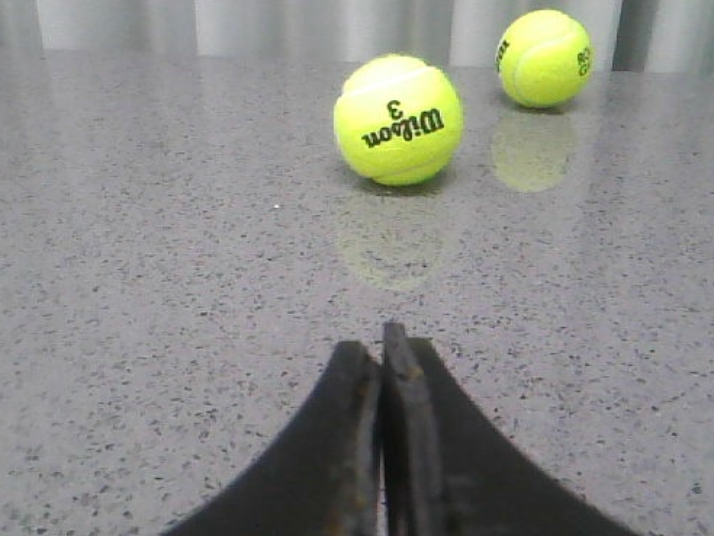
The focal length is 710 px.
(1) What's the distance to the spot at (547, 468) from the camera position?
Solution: 203 mm.
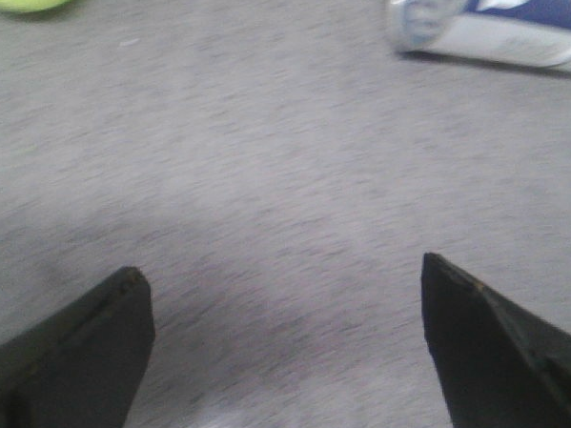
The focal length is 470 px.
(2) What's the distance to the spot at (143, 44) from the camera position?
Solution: 263 mm.
